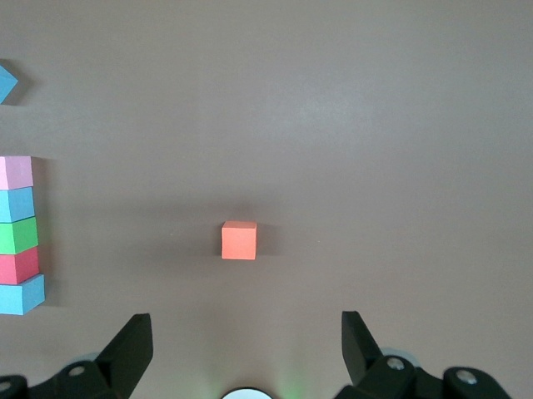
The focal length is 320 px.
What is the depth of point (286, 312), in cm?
68.0
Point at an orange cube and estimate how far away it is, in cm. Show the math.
Position in the image: (239, 234)
Edge pixels: (221, 240), (256, 240)
Size in pixels = 256 - 221 = 35 px
Physical size ~ 6.3 cm
Depth = focal length * physical size / size in pixels = 320 * 6.3 / 35 = 57.6 cm
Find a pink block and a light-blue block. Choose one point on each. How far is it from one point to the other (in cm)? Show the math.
Pink block: pixel (15, 168), depth ~ 59.3 cm
Light-blue block: pixel (19, 298), depth ~ 61.5 cm
Difference in the image plane ~ 25.0 cm
Depth difference = 61.5 - 59.3 = 2.2 cm
Distance = sqrt(difference in the image plane**2 + depth difference**2) = sqrt(25.0**2 + 2.2**2) = 25.1 cm
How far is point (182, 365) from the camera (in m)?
0.701
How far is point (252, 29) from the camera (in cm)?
59.1
